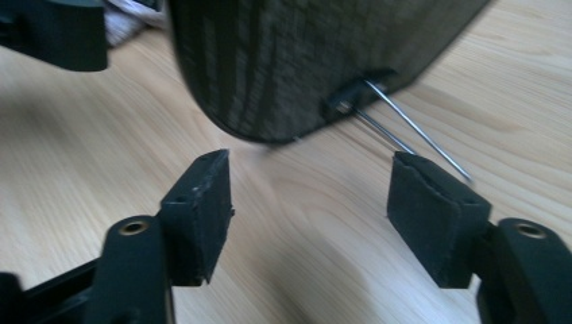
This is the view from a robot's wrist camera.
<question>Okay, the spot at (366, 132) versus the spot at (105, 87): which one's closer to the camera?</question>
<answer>The spot at (366, 132).</answer>
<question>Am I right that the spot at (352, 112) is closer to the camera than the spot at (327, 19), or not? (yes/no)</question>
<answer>No.</answer>
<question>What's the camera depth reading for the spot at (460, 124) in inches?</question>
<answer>About 6.8 in.</answer>
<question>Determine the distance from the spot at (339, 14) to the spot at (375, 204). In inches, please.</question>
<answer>About 3.4 in.</answer>
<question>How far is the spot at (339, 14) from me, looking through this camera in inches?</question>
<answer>About 4.3 in.</answer>
